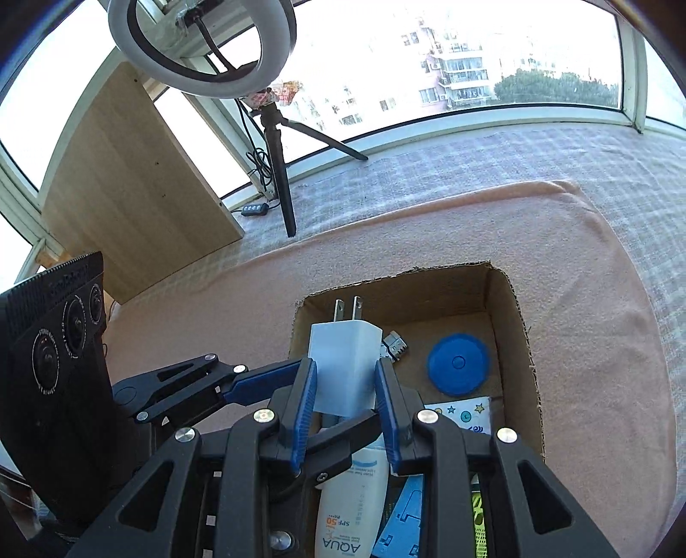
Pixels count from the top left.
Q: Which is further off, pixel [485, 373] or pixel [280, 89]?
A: pixel [280, 89]
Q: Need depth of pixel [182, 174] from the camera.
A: about 0.318 meters
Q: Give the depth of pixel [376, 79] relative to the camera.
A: about 0.401 meters
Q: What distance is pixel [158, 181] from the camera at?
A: about 0.318 meters
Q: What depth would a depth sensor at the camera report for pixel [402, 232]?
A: about 0.283 meters
